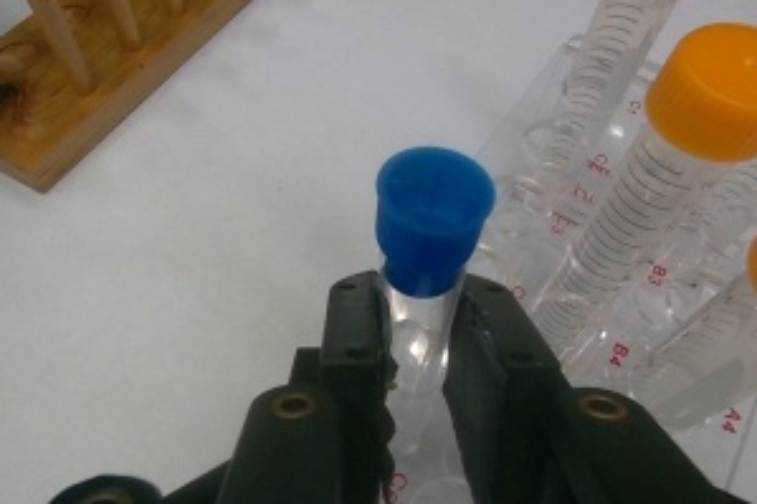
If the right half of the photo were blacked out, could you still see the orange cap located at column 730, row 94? no
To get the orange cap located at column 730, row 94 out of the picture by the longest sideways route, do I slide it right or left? left
